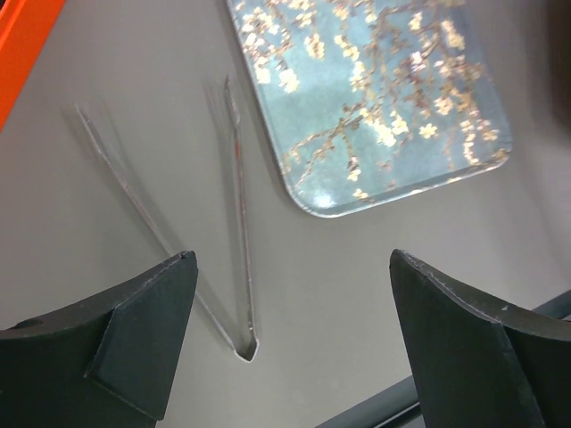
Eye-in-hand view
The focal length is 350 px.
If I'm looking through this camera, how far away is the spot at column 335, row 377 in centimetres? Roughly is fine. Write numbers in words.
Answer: thirty-five centimetres
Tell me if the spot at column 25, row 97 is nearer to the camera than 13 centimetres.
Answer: nope
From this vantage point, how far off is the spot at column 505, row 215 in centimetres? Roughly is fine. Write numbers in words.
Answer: forty-four centimetres
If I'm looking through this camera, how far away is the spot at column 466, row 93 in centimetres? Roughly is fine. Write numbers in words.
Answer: forty-five centimetres
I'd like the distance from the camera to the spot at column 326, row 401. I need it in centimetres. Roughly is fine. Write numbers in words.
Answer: thirty-four centimetres
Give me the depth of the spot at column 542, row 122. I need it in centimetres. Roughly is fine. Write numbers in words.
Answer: forty-eight centimetres
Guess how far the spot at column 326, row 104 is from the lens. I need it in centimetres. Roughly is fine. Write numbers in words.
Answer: thirty-nine centimetres
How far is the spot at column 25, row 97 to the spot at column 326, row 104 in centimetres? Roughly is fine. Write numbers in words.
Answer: twenty-nine centimetres
